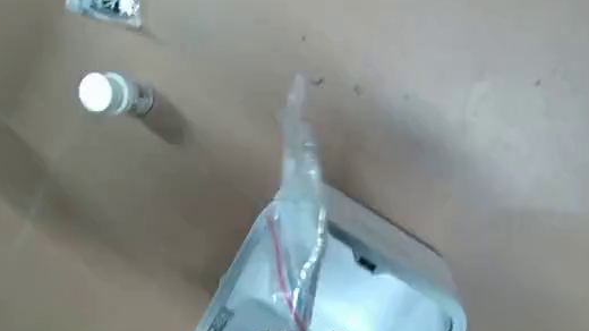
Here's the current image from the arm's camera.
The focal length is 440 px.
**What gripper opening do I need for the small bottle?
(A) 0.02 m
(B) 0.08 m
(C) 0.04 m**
(C) 0.04 m

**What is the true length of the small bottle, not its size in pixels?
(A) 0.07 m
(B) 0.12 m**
(A) 0.07 m

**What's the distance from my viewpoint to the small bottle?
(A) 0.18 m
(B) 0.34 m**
(B) 0.34 m

